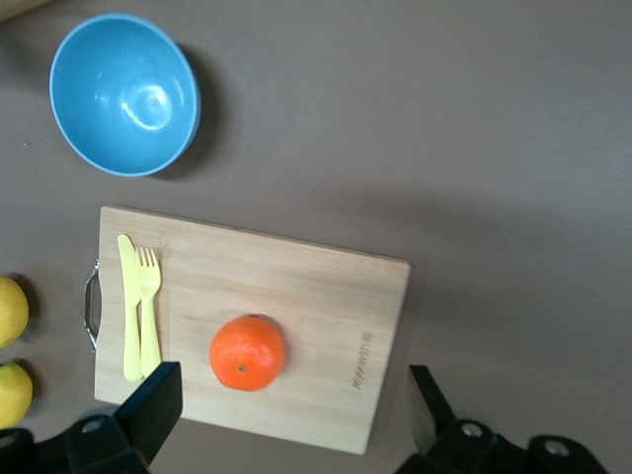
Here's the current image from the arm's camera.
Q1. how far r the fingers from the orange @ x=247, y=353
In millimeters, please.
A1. 221 mm.

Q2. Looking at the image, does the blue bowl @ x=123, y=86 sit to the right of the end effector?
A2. No.

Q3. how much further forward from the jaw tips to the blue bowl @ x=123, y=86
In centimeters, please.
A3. 21.8 cm.

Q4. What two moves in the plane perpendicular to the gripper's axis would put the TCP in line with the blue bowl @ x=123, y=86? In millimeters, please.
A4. Left 178 mm, up 193 mm.

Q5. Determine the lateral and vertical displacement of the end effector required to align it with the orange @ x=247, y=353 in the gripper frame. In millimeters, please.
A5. Left 60 mm, down 65 mm.

